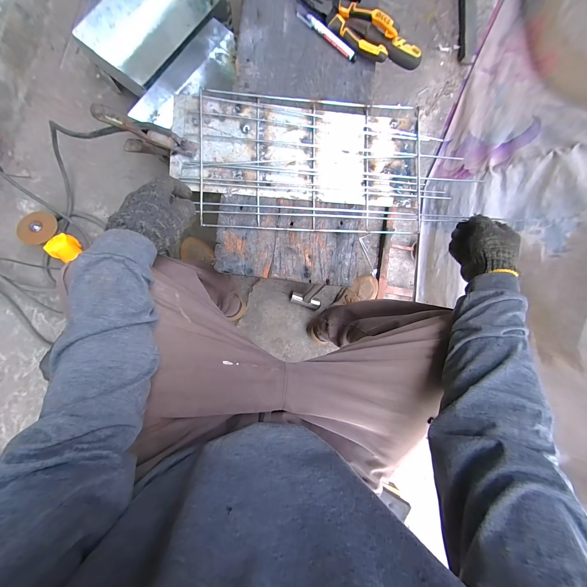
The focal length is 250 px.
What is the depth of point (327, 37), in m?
0.44
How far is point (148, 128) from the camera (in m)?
0.41
